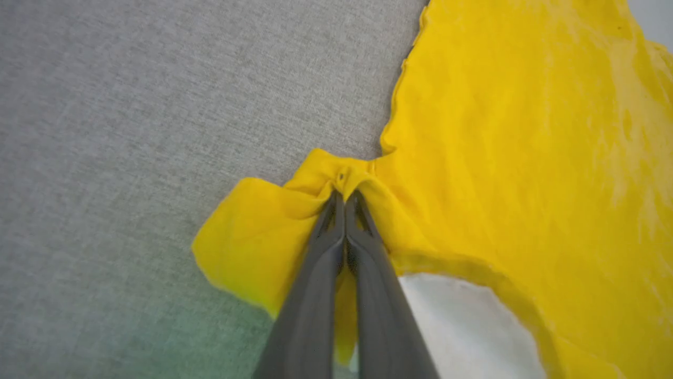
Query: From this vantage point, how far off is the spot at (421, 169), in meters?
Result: 0.117
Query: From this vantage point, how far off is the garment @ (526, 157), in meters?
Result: 0.137
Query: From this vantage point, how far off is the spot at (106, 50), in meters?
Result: 0.096
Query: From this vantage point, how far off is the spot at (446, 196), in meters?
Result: 0.116
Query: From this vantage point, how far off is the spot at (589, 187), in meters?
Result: 0.145
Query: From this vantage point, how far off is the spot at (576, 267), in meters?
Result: 0.129
